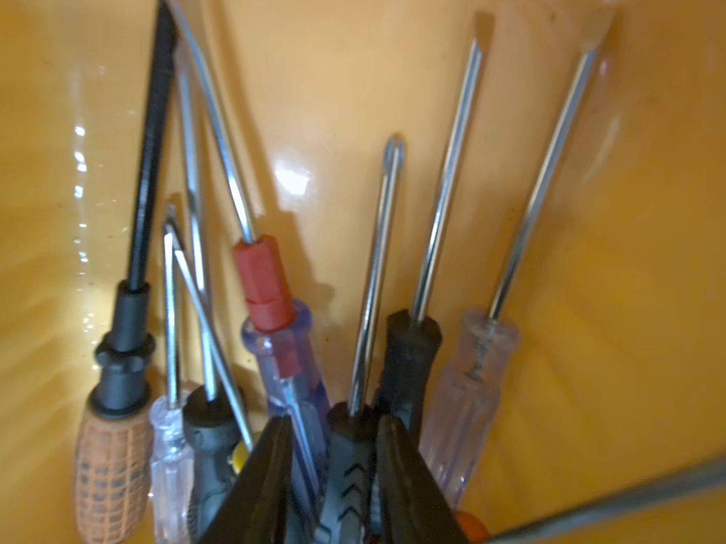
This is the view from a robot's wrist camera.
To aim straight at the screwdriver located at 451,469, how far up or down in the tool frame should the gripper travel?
30 millimetres down

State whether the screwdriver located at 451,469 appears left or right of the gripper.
right

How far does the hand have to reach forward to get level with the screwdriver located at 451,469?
10 millimetres

